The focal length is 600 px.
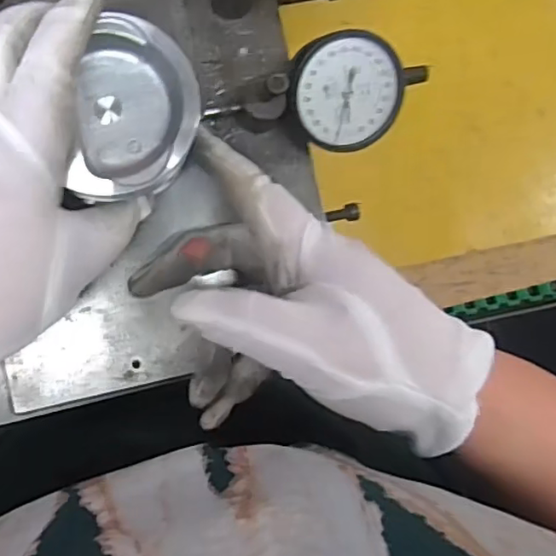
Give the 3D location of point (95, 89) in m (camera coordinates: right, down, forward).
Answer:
(-0.075, -0.077, 0.228)

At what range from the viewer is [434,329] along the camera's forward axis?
230 millimetres

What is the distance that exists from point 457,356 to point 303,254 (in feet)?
0.22

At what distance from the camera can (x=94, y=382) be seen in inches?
10.88

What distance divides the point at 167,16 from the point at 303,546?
0.24m

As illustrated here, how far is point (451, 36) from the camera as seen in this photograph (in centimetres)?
48.7

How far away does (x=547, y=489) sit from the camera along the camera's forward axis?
0.24m

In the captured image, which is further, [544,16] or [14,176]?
[544,16]

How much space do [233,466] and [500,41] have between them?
16.30 inches

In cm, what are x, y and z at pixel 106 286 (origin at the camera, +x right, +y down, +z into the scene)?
(-8.4, 0.3, 27.7)

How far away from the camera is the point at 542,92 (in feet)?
1.61

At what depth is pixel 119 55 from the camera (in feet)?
0.75

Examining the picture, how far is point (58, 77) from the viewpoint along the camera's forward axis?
19.7 centimetres

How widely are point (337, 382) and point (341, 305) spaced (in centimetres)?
2.7

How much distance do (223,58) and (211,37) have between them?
12mm

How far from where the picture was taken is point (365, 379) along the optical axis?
8.30 inches

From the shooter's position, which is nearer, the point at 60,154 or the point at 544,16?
the point at 60,154

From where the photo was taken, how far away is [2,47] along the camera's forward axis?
19.9cm

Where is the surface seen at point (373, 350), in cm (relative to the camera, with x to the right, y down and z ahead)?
(3.0, 2.4, 21.4)

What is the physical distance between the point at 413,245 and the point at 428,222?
0.069 ft
